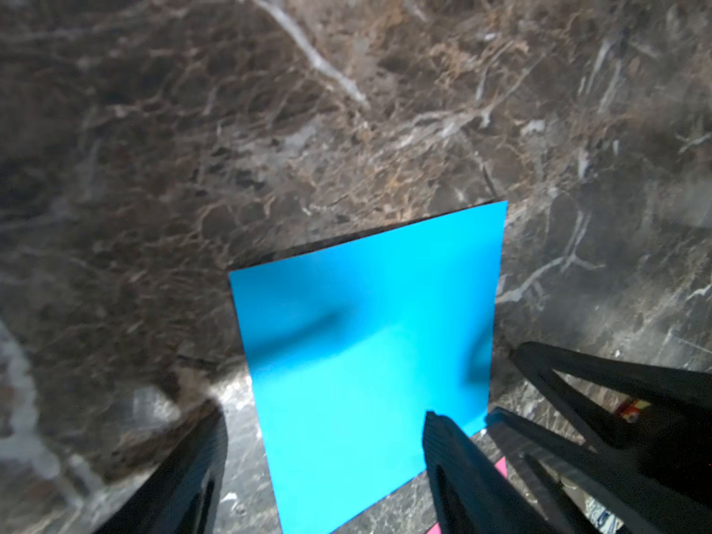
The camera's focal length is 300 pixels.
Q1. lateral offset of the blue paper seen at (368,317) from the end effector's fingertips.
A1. Right 17 mm.

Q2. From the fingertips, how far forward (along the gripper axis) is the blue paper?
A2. 28 mm.

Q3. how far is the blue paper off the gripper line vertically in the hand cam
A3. Up 19 mm.

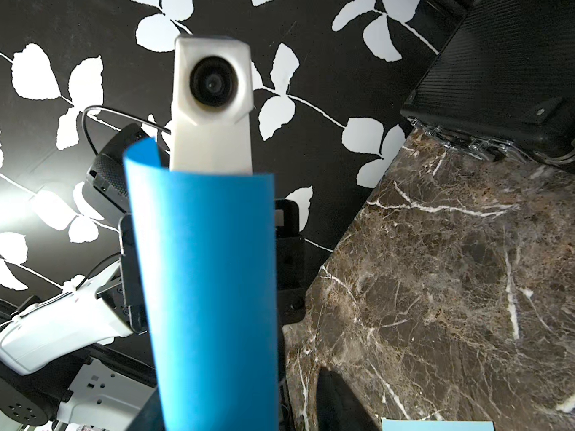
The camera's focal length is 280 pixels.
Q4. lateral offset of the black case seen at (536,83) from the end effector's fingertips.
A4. Right 281 mm.

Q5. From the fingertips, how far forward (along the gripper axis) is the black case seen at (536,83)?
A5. 244 mm.

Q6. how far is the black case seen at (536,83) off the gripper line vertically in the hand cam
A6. Up 76 mm.

